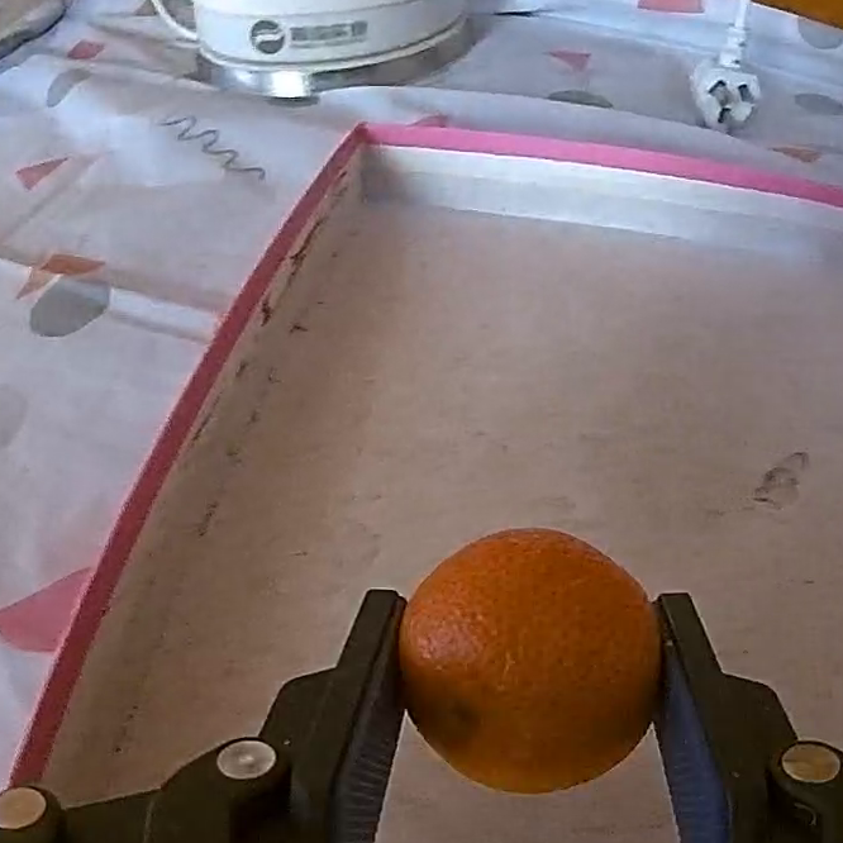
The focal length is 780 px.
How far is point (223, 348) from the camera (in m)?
0.174
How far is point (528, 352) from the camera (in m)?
0.216
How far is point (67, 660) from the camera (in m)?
0.115
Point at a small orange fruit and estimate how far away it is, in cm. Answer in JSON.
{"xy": [527, 646], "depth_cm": 9.2}
